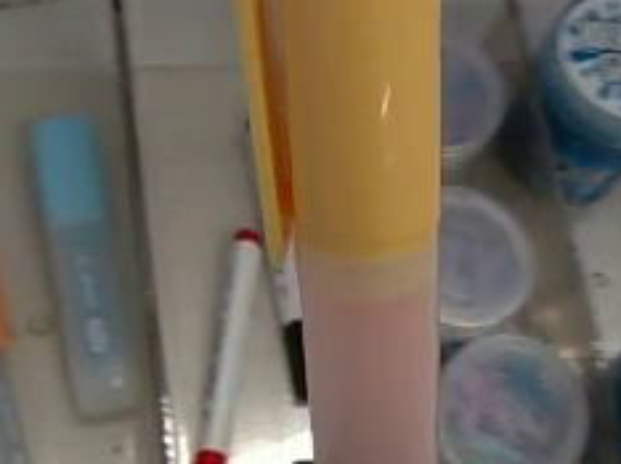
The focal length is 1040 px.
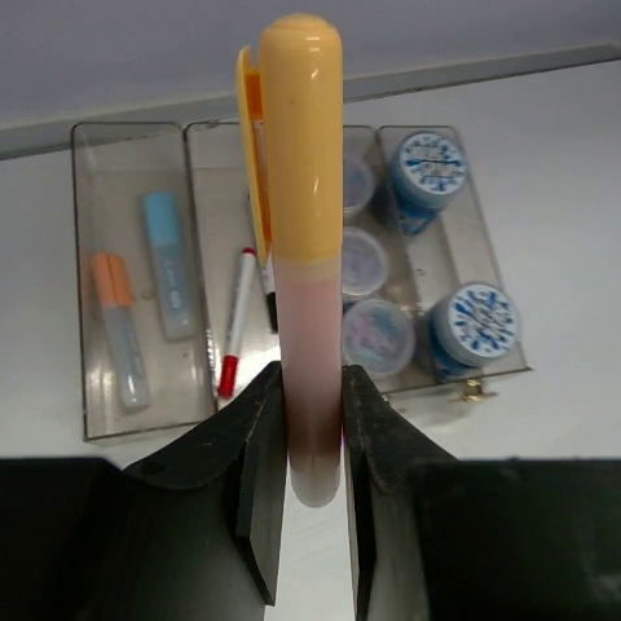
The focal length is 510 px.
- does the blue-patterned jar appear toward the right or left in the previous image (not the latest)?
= right
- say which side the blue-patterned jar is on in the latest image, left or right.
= right
